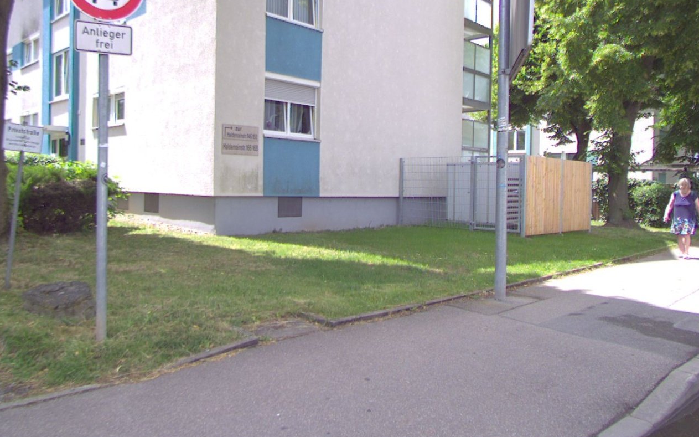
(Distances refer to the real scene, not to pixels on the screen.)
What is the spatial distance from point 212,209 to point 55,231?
305 centimetres

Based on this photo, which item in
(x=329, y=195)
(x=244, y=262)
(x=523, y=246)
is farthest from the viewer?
(x=329, y=195)

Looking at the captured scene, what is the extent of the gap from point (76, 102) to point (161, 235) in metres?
8.33

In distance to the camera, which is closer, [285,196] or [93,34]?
[93,34]

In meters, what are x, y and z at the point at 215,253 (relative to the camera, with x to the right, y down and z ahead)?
(-2.21, 0.56, 8.95)

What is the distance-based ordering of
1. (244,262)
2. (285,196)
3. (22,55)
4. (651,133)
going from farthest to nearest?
(651,133) > (22,55) > (285,196) > (244,262)

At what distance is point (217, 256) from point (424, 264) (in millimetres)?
3318

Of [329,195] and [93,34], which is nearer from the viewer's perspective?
[93,34]

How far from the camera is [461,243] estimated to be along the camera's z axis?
36.8ft

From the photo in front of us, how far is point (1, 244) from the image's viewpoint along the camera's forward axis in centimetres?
788

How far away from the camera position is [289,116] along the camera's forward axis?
42.5 ft

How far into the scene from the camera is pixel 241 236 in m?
11.2

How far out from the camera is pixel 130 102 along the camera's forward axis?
13.9 meters

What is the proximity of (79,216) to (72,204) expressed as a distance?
291 millimetres

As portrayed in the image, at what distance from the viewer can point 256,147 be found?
39.3 ft

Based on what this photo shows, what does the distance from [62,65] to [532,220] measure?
48.5ft

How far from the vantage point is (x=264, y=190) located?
12.3m

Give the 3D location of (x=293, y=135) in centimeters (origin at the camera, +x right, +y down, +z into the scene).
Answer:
(-135, -191, 1297)

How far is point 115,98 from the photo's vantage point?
1477 centimetres

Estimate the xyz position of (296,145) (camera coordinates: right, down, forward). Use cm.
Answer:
(-127, -167, 1291)

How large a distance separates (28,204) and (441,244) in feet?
25.5

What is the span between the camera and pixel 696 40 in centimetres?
1546

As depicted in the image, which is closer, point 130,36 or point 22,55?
point 130,36
